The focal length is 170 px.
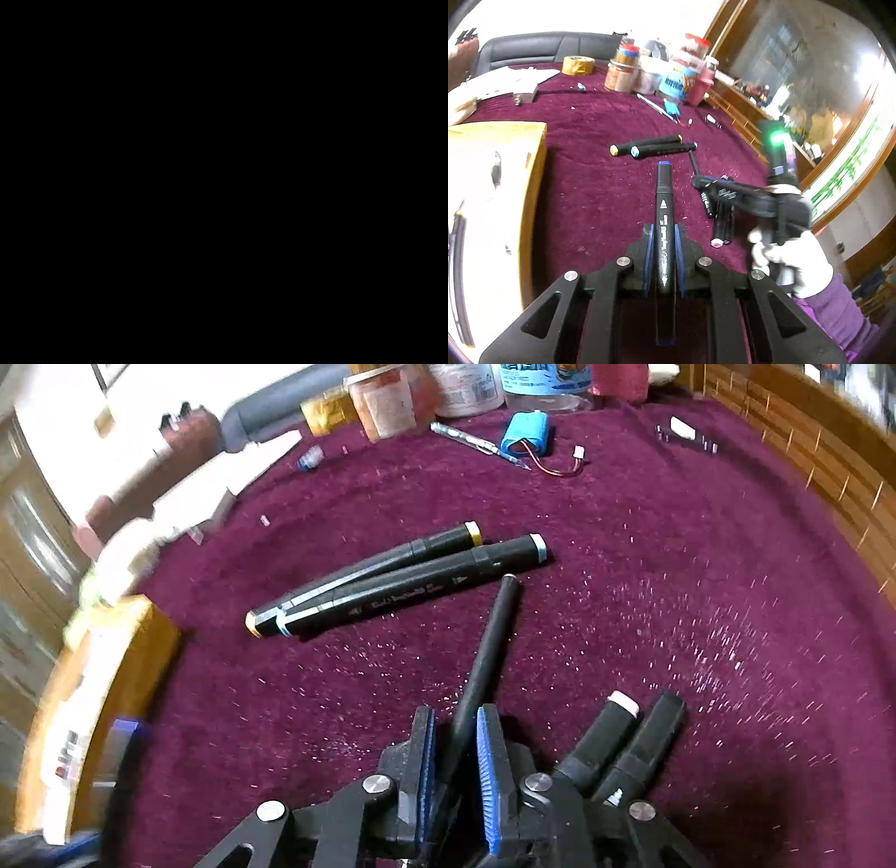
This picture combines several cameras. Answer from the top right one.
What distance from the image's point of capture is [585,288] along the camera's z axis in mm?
61

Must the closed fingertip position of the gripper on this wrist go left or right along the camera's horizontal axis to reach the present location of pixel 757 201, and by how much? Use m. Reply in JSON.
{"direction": "right", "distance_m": 0.090}

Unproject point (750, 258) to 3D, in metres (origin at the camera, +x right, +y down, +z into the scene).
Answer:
(0.130, 0.110, 0.218)

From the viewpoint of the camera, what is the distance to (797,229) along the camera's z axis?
0.126 meters

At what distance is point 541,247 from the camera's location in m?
0.125

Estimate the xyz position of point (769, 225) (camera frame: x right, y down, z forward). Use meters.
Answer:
(0.118, 0.046, 0.164)

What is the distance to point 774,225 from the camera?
0.153m

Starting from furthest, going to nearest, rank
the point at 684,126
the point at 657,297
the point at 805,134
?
1. the point at 805,134
2. the point at 684,126
3. the point at 657,297

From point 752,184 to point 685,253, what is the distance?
1.116 feet

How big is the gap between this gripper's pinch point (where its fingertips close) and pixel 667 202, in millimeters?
22

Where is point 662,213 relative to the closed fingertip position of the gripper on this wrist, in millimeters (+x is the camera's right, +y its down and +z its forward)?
(0, -13, 0)

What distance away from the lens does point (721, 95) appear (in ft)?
3.727

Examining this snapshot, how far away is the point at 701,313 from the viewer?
142mm

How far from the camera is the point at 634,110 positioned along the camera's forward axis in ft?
1.197

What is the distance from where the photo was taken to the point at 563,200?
0.547ft

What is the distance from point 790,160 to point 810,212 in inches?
2.15

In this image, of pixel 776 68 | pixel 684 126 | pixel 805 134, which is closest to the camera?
pixel 684 126

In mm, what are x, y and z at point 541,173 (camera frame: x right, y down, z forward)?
(-144, -12, 167)

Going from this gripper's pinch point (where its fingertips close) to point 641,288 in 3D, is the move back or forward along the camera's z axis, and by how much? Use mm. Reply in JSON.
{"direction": "back", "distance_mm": 66}

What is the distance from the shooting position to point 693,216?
23.0cm

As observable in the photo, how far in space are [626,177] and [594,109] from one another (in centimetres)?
18.8

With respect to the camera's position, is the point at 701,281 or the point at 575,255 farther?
the point at 575,255

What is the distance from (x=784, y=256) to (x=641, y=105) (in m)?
0.416

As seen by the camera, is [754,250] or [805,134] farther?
[805,134]

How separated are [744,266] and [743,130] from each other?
40.24 inches

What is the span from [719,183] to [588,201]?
0.480ft

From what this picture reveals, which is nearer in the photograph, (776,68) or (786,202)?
(786,202)
